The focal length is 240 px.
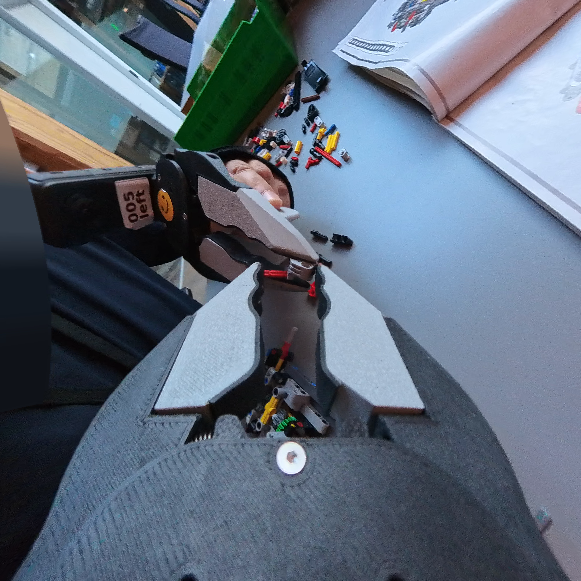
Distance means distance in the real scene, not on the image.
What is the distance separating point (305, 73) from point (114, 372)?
503 millimetres

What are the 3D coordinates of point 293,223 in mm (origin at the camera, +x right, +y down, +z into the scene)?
(4, -84, 303)

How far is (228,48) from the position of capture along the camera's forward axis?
0.397 metres

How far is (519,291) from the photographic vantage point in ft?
0.442

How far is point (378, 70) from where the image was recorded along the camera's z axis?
23.3cm

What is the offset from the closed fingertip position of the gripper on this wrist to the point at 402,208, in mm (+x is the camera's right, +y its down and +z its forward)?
(93, -54, 49)

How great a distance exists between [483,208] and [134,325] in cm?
35.8

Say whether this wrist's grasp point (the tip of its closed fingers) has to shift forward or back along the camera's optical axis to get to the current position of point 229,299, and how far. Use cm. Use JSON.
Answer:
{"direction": "back", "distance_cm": 4.9}

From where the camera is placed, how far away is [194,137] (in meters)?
0.517

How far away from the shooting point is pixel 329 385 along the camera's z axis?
0.071m

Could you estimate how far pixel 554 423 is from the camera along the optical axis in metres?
0.112

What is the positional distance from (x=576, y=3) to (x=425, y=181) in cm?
12.5

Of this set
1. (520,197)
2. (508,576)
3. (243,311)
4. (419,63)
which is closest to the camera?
(508,576)

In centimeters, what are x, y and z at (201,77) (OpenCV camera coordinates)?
(-21.2, -51.0, 58.4)

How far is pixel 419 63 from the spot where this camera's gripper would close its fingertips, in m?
0.188

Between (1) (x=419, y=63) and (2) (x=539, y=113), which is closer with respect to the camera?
(2) (x=539, y=113)

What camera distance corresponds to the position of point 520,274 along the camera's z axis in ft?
0.448

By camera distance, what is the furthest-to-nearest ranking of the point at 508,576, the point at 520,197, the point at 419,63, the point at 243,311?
the point at 419,63, the point at 520,197, the point at 243,311, the point at 508,576

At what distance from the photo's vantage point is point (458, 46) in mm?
171

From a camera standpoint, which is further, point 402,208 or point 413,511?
point 402,208

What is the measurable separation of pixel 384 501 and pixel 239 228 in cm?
14.5

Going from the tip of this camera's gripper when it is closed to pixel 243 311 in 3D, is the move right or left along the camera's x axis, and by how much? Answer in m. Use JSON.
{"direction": "left", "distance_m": 0.018}

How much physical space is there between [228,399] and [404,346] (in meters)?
0.058

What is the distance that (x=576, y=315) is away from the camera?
0.117 m

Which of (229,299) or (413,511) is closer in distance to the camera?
(413,511)

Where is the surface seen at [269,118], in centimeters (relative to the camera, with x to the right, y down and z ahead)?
(-3.8, -31.5, 44.8)

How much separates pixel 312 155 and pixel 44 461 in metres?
0.409
